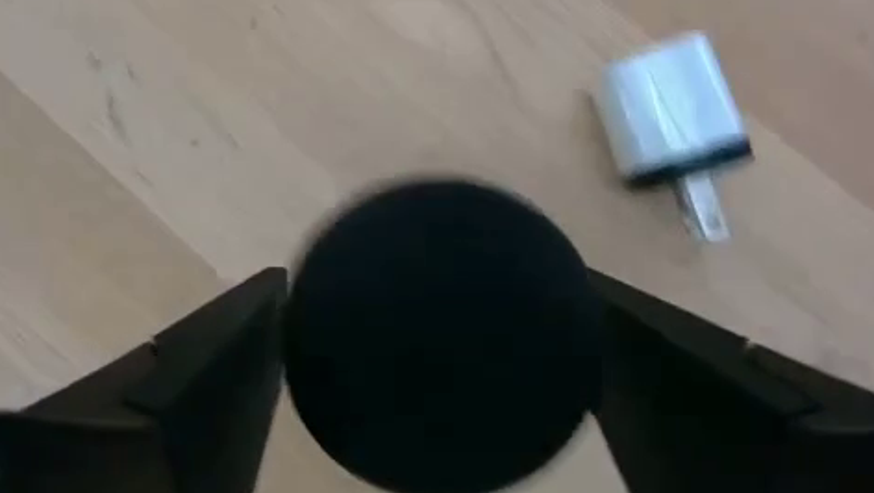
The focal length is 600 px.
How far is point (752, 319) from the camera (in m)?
0.169
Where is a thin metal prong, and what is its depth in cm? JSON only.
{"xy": [695, 186], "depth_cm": 15.4}
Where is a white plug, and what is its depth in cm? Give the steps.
Position in the image: (663, 99)
Endpoints: (642, 53), (718, 240)
Size in the image = √((718 − 642)² + (240 − 53)²) = 202 px
Actual size ≈ 5.2 cm
Depth = focal length × actual size ÷ size in the image = 600 × 5.2 ÷ 202 = 15.4 cm
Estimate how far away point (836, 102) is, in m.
0.169
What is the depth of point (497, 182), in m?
0.179
